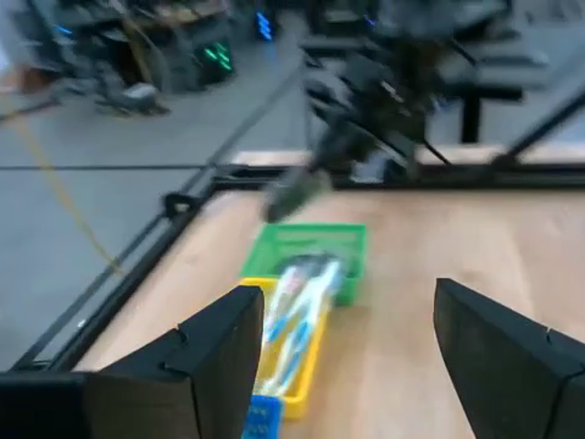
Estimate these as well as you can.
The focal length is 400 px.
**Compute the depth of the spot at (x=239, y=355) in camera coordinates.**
8.1 centimeters

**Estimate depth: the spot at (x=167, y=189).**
273.9 centimeters

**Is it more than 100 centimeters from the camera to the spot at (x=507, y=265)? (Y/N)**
N

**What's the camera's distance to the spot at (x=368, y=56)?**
41.6 centimeters

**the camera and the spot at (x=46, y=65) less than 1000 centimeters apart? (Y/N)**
Y

